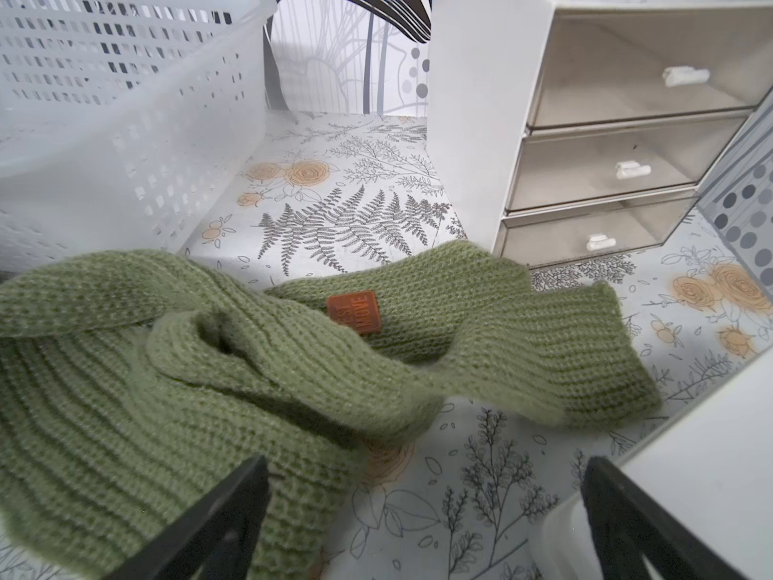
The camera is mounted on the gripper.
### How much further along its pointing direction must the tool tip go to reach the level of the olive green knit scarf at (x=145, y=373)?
About 2.2 in.

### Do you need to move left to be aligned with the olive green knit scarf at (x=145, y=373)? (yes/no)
Yes.

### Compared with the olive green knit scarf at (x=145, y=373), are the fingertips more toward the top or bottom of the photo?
Bottom.

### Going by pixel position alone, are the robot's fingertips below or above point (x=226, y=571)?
Above.

